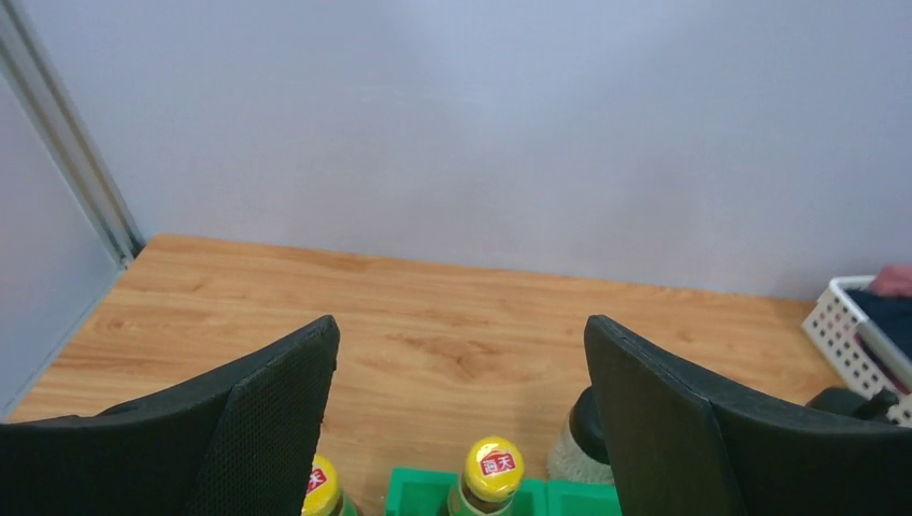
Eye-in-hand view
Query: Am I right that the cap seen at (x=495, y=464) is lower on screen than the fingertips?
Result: yes
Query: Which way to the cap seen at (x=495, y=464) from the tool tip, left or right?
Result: right
